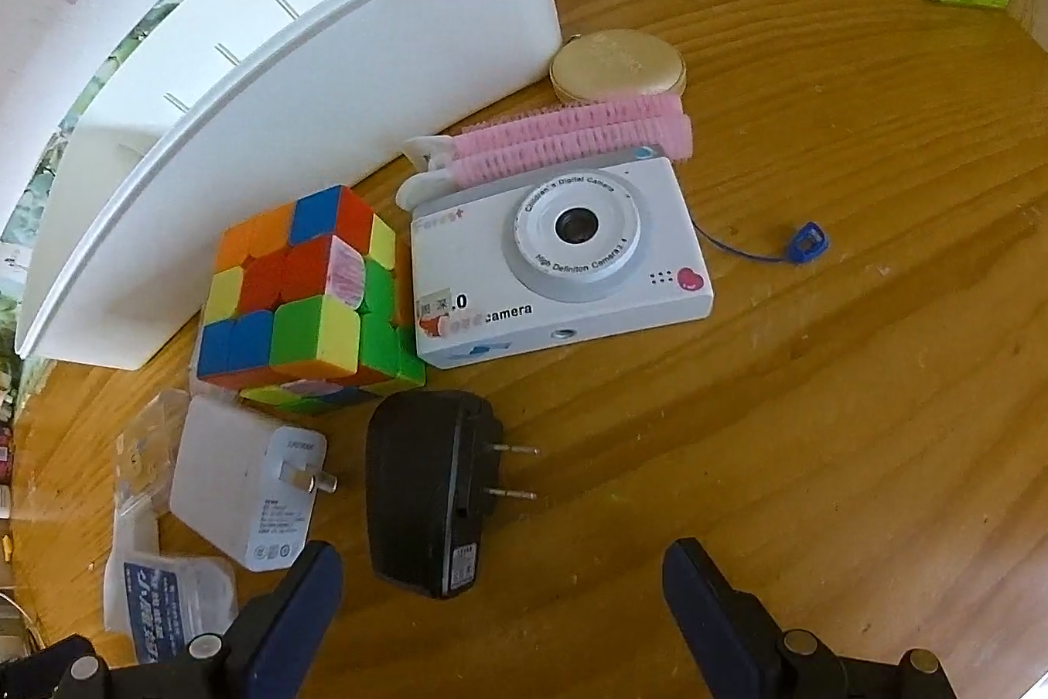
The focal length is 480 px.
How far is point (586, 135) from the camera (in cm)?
13.4
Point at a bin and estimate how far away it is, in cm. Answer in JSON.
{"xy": [312, 123], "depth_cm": 14.1}
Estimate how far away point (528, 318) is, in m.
0.133
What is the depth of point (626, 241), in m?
0.122
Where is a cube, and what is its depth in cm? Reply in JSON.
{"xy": [303, 304], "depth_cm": 11.7}
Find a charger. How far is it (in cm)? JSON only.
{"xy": [246, 481], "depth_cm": 14.4}
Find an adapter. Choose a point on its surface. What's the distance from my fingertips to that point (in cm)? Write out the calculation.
Where the fingertips would meet: pixel (509, 548), depth: about 12.9 cm
Adapter: pixel (431, 490), depth: about 12.9 cm
Forward = object depth - fingertip depth = 12.9 - 12.9 = 0.0 cm
Right of the fingertips: about -2.1 cm
Down from the fingertips: about -1.7 cm
Distance = sqrt(forward^2 + right^2 + down^2) = sqrt(0.0^2 + (-2.1)^2 + (-1.7)^2) = 2.7 cm
